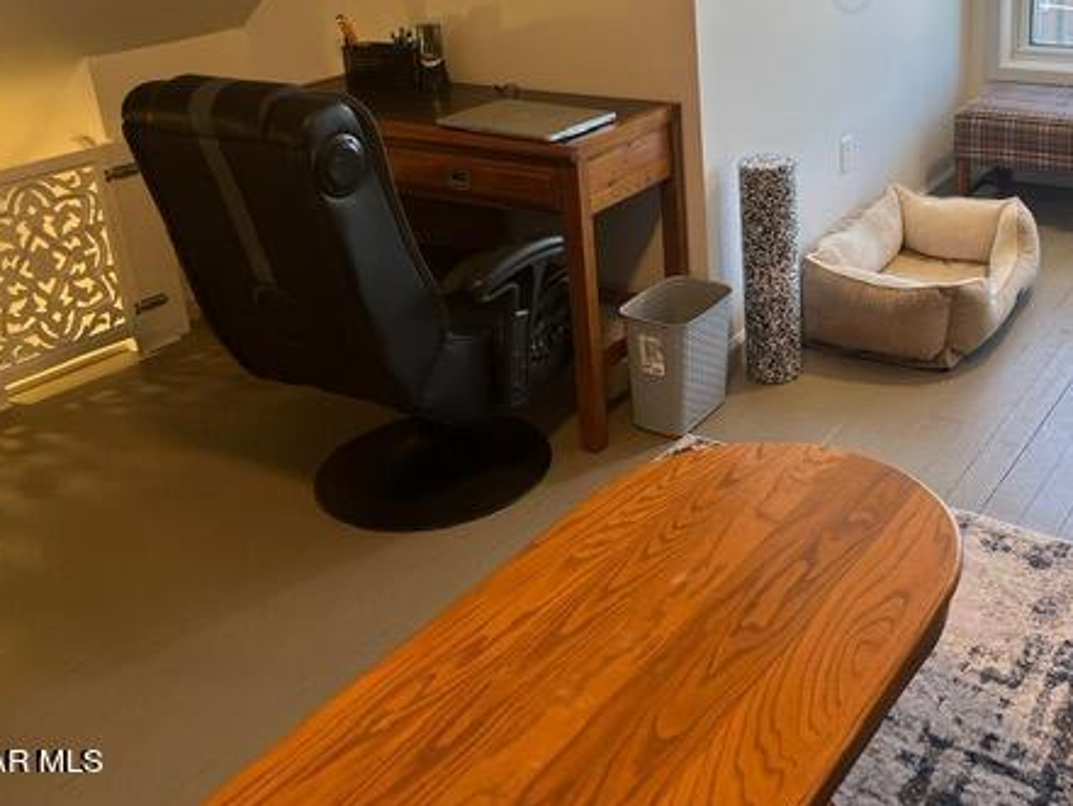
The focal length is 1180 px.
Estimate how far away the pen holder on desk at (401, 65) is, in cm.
339.5
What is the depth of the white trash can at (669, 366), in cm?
298.6
